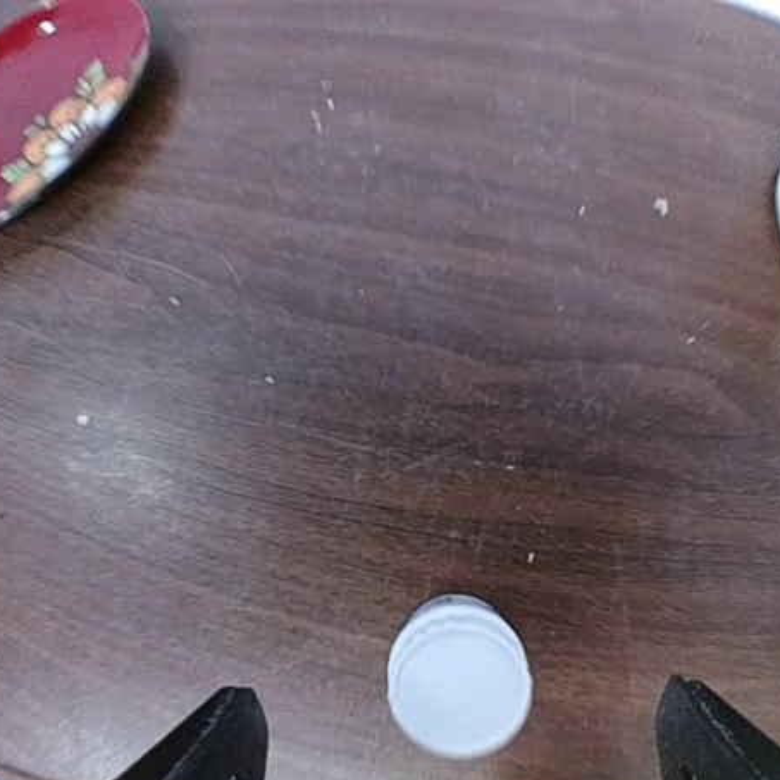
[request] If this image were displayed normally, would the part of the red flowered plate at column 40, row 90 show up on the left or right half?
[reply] Left.
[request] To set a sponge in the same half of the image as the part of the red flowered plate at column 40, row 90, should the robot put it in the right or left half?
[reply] Left.
